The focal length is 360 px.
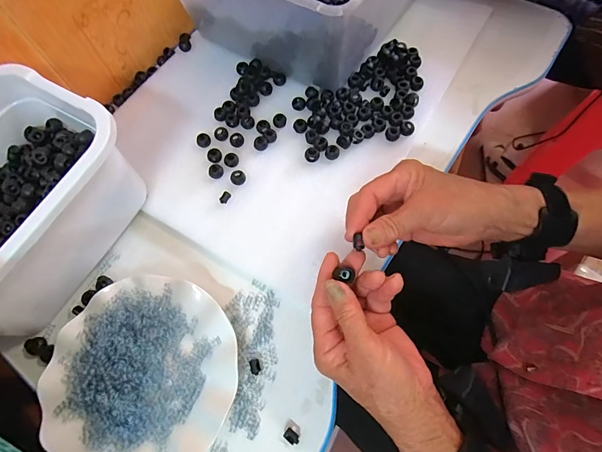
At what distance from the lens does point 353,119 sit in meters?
0.452

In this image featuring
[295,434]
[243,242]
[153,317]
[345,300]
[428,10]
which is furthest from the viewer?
[428,10]

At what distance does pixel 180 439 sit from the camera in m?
0.323

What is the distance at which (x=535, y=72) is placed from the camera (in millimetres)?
499

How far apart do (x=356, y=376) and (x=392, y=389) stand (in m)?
0.027

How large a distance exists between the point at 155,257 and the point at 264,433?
0.220 meters

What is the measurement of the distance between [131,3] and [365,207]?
432 mm

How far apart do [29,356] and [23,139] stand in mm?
243

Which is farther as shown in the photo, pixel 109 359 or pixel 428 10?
pixel 428 10

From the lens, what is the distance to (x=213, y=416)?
1.064ft

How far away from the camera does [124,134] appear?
49.7 centimetres

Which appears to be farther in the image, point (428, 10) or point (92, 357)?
point (428, 10)

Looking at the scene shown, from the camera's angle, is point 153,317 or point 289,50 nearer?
point 153,317

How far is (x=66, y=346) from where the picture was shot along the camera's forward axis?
35.6 cm

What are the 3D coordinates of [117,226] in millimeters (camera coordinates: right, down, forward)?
(-211, 1, 413)

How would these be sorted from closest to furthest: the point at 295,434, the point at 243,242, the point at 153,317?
the point at 295,434 → the point at 153,317 → the point at 243,242

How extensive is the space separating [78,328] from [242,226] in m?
0.196

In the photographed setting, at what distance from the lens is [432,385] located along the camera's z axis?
0.285 m

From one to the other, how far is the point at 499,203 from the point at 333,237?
0.542 ft

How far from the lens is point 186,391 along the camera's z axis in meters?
0.343

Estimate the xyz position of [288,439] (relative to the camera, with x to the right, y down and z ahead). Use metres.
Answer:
(-0.012, 0.191, 0.322)

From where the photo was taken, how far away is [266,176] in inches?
17.02

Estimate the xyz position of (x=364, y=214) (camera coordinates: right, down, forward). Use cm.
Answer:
(5.3, -1.0, 30.0)
